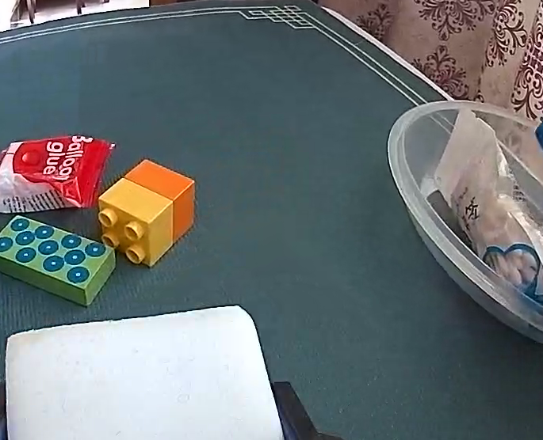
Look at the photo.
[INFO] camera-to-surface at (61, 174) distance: 24.5 cm
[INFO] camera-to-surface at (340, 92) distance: 41.2 cm
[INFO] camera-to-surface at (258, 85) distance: 39.8 cm
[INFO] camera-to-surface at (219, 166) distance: 30.8 cm
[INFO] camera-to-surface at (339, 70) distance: 44.6 cm
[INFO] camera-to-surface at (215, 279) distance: 23.9 cm
